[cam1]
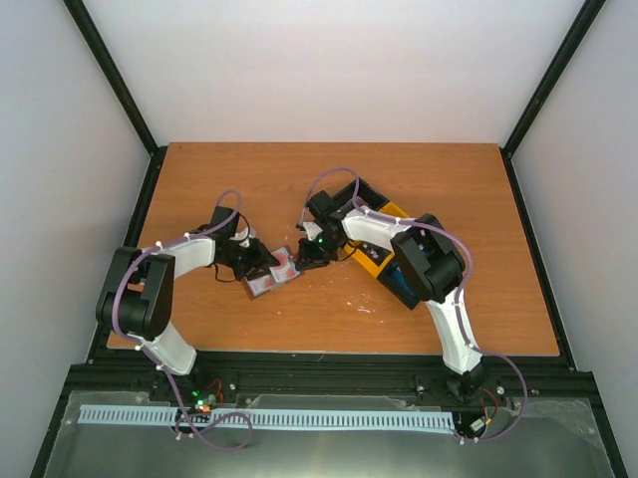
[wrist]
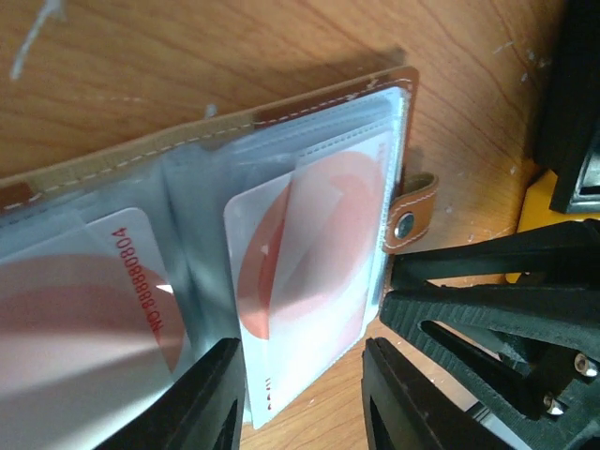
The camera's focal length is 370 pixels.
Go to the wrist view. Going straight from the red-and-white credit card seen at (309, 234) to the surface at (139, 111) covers 5 cm.
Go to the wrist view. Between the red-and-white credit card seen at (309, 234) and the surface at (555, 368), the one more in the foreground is the red-and-white credit card seen at (309, 234).
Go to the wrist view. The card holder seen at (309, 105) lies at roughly 9 cm from the camera.
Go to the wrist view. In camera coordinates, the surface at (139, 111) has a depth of 7 cm.
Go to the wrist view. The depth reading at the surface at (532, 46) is 16 cm.
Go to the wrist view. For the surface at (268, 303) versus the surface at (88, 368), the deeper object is the surface at (268, 303).
